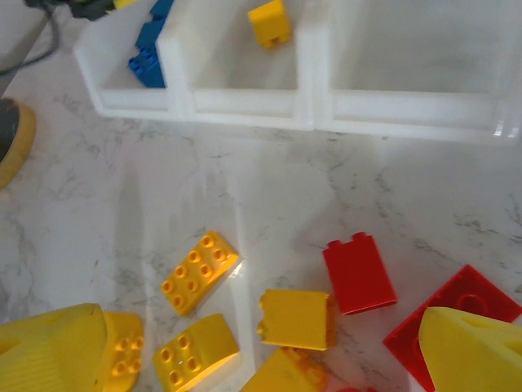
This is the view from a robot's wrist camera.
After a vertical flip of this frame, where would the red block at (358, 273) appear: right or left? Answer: right
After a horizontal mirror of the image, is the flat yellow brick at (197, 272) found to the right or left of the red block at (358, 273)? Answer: right
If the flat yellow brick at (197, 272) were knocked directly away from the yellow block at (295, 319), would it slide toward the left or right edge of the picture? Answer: left
